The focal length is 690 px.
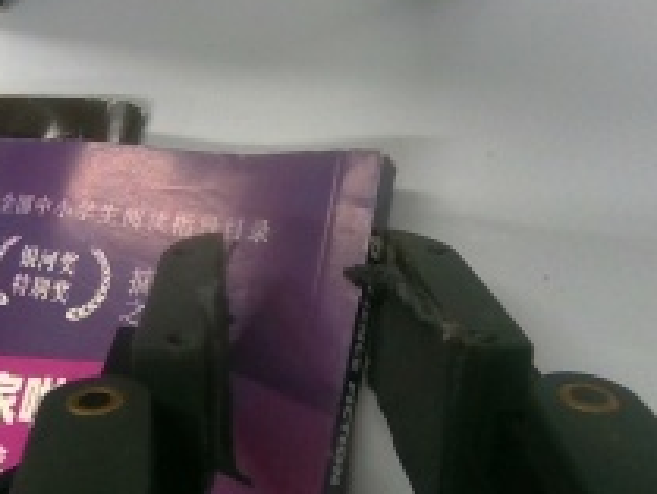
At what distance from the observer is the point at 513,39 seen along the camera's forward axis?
0.382 ft

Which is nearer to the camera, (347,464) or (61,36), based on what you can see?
(347,464)

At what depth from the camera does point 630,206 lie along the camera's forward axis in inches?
4.07

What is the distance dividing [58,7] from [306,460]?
121 mm

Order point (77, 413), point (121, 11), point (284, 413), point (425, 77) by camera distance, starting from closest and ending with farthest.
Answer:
1. point (77, 413)
2. point (284, 413)
3. point (425, 77)
4. point (121, 11)

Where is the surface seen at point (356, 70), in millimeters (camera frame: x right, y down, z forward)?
(5, -32, 125)

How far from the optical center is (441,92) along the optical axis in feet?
0.387

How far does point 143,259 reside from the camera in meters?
0.104

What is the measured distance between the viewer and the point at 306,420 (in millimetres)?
98

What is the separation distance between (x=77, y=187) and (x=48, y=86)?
0.046 m

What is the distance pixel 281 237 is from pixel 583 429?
46 millimetres

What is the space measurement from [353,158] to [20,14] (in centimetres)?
10.4

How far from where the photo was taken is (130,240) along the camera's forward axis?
0.106 metres

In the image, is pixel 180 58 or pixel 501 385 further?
pixel 180 58

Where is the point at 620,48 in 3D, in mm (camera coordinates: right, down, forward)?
(44, -30, 110)

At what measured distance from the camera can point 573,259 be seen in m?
0.104

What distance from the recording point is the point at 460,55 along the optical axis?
0.119 m

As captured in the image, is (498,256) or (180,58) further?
(180,58)

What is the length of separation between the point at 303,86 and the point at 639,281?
6.5 cm

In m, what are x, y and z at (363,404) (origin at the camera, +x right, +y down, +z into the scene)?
(0.005, 0.023, 0.102)

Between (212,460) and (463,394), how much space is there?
0.089 feet

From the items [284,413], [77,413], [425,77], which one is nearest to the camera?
[77,413]

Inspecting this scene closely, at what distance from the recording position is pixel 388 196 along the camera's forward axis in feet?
0.377
